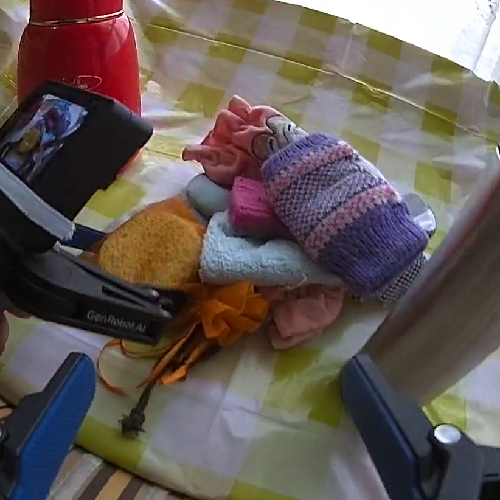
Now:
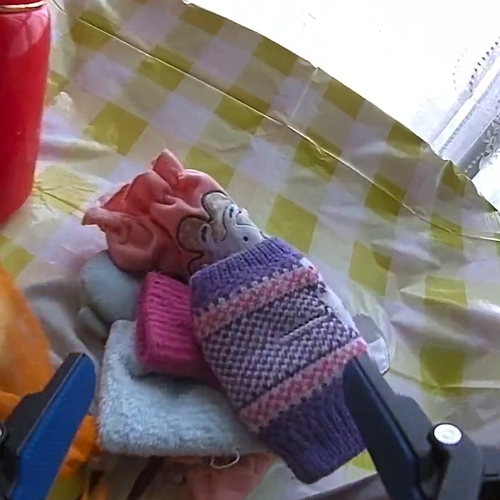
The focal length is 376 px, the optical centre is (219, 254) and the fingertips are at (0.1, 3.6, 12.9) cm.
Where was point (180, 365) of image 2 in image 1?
[260, 221]
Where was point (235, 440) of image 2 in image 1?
[303, 267]
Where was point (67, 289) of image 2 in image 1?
[177, 202]
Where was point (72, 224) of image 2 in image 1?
[176, 166]
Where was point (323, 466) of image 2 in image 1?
[369, 275]
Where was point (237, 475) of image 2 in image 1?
[310, 306]
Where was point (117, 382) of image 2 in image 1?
[214, 234]
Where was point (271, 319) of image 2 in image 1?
[319, 178]
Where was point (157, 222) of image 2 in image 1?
[237, 146]
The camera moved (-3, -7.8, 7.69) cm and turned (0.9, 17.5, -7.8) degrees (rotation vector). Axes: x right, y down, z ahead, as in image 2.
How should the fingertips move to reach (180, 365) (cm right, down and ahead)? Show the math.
Same point in image 1: (260, 221)
Lens distortion: small
With the camera's turn undone = (260, 221) rotated by (-0.9, -17.5, 7.8) degrees = (148, 225)
Parallax in y = 225 − 365 = -140 px
Pixels from centre = 225 − 254 = -29 px
Depth = (focal length × move down − pixels from centre × move ahead) ÷ parallax = (376 × (-7.8) − (-29) × 7.69) ÷ (-140) = (-2932.8 − (-223.01)) ÷ (-140) = -2709.79 ÷ (-140) = 19.4 cm
Right of the camera ≈ -2.1 cm
Down from the camera ≈ 6.0 cm
From the fingertips = (right, down, depth) − fingertips = (-2.1, 6.0, 19.4) − (0.1, 3.6, 12.9) = (-2.2, 2.4, 6.5) cm
If I closed now, would that point be between the fingertips? no
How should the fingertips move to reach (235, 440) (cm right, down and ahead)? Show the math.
Same point in image 1: (303, 267)
Lens distortion: too large to triangulate
Depth ≈ 17.0 cm
Right of the camera ≈ 0.8 cm
Down from the camera ≈ 9.3 cm
From the fingertips = (right, down, depth) − fingertips = (0.8, 9.3, 17.0) − (0.1, 3.6, 12.9) = (0.7, 5.7, 4.1) cm
If I closed now, would that point be between the fingertips? no
